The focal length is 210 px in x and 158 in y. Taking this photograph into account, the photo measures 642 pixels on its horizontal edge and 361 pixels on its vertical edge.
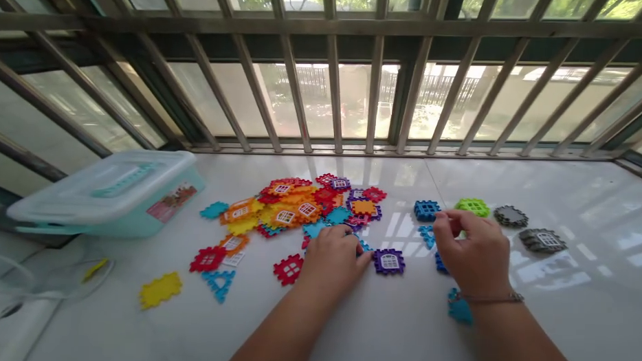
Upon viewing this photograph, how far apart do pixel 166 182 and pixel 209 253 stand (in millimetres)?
212

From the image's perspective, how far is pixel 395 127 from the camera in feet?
2.033

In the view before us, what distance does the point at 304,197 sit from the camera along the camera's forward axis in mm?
511

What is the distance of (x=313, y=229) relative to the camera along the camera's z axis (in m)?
0.467

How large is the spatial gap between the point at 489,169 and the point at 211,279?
839 mm

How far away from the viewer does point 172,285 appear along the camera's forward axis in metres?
0.422

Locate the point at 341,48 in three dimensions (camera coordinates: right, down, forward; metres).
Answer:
(0.058, -0.493, 0.566)

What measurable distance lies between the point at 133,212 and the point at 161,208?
2.49 inches

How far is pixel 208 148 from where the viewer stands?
29.78 inches

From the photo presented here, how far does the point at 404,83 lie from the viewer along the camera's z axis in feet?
1.662

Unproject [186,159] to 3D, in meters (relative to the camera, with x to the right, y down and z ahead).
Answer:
(-0.302, -0.066, 0.542)

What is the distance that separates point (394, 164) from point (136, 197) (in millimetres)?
702

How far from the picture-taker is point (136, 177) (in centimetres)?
47.9

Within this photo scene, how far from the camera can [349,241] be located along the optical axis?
362 mm

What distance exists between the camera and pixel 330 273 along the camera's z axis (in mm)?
315

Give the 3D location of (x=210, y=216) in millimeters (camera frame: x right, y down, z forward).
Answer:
(-239, 103, 529)

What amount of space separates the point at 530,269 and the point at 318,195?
4.895 ft
